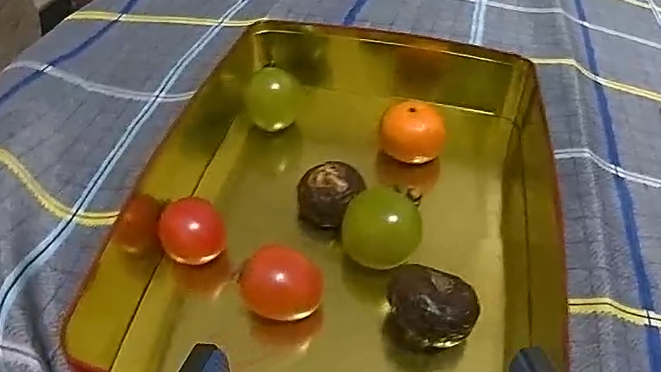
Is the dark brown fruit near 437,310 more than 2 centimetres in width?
Yes.

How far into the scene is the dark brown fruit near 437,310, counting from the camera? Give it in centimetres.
Approximately 20.1 centimetres.

